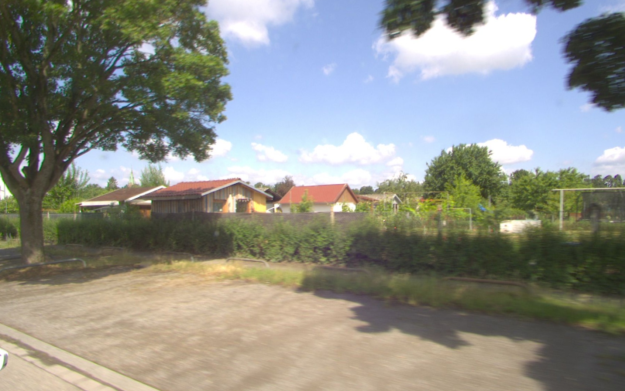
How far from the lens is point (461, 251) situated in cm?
802

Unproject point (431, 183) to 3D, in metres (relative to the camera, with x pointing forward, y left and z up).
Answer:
(46.34, -15.45, 1.53)

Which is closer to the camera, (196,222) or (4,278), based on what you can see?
(4,278)

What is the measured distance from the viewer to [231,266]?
9.26 metres

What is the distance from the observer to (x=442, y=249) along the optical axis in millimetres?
8275

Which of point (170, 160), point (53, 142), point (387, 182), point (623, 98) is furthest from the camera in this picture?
point (387, 182)

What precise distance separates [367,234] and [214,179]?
40.5 feet

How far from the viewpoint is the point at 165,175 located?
5239 cm

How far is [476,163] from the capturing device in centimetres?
4368

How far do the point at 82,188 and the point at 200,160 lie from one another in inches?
836

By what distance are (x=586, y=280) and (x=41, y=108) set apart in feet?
40.3

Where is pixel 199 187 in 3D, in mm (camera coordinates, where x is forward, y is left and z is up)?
(18274, 5584, 356)

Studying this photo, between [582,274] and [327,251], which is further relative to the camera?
[327,251]

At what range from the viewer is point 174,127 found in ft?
38.4

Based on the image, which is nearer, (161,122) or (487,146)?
(161,122)

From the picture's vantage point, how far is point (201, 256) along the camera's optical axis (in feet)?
41.7

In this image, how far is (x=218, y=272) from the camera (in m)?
8.68

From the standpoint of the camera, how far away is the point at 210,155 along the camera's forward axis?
12437 mm

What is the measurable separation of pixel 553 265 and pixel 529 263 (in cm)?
43

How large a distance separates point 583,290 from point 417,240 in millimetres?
3370

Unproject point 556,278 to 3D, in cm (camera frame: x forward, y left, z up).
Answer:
(693, -485, -157)

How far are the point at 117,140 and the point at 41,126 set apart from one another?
5245mm

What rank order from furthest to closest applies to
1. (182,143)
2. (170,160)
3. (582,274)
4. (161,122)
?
(170,160)
(182,143)
(161,122)
(582,274)
